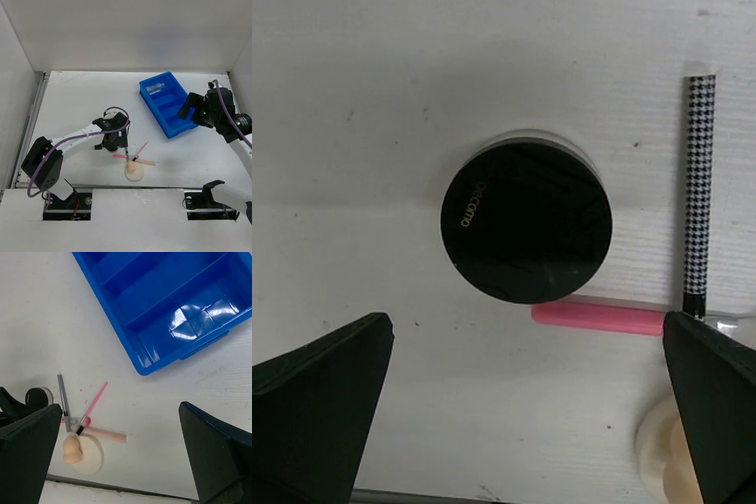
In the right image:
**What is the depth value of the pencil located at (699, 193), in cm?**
17.2 cm

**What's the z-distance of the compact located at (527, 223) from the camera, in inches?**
6.5 in

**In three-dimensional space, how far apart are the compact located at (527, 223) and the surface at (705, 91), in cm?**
7.9 cm

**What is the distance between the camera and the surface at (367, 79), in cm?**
17.5 cm

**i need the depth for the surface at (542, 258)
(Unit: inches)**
6.7 in

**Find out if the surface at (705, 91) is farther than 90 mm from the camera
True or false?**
True

